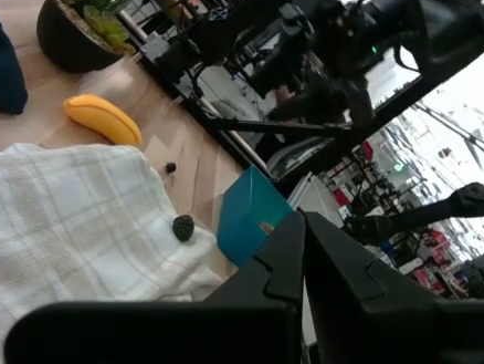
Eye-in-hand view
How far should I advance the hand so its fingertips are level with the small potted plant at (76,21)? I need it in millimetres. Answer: 355 mm
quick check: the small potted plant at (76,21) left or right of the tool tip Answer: left
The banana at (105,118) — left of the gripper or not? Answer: yep
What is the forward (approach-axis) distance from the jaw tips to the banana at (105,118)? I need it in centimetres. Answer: 30.1 cm
